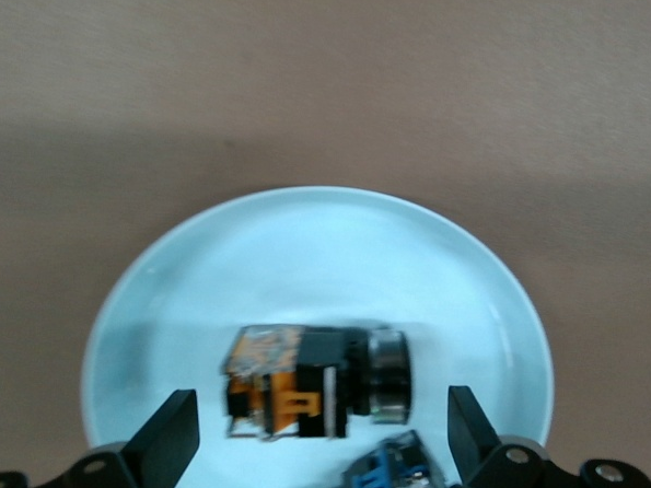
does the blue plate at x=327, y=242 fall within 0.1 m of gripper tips yes
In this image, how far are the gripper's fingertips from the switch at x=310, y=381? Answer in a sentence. The straight-line distance between the gripper tips and the switch at x=310, y=381 is 2.3 cm.
